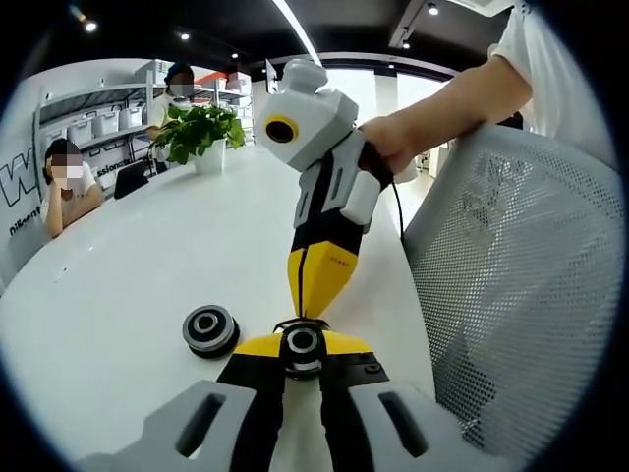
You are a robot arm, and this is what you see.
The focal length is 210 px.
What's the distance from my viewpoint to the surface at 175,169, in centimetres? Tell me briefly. Roughly 105.1 centimeters from the viewpoint.
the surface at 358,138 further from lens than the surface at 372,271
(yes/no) no
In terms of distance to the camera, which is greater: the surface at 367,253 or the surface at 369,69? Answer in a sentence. The surface at 369,69 is farther.
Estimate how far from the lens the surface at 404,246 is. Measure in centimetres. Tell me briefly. Approximately 26.2 centimeters.
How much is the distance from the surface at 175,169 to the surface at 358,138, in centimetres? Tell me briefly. Roughly 132.7 centimeters in a straight line.
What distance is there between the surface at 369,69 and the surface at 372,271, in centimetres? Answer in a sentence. They're about 605.0 centimeters apart.
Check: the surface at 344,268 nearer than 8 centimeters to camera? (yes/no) no
